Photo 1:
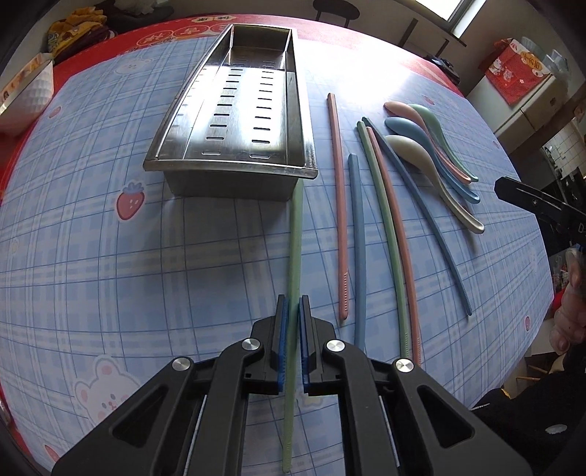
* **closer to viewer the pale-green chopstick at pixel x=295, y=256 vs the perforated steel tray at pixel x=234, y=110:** The pale-green chopstick
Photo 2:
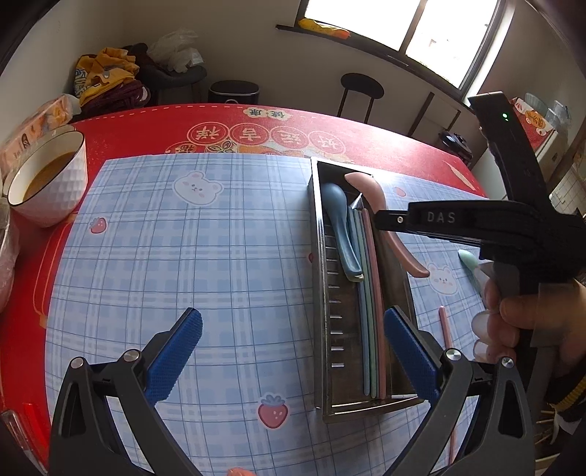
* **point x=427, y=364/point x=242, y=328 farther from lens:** Point x=242, y=328
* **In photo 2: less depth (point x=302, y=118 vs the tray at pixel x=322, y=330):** The tray at pixel x=322, y=330
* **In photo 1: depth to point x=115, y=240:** 119 millimeters
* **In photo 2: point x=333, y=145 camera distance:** 394 millimeters
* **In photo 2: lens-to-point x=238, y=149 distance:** 324 millimeters
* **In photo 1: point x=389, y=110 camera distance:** 231 millimeters
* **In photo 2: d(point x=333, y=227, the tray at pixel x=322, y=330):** 133 millimeters
